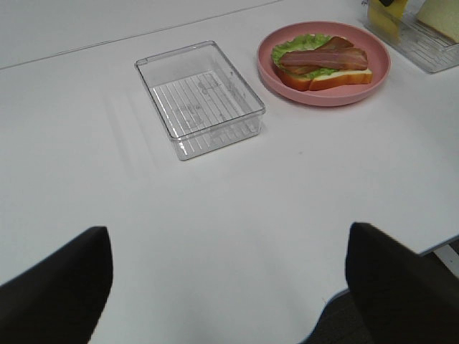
Input: Work out how long the bacon strip at 341,57 is. Measure in mm. Leave out the unit.
Output: 129
Input: i need the depth for the white bread slice at 340,78
Measure in mm. Leave out the unit.
Output: 550
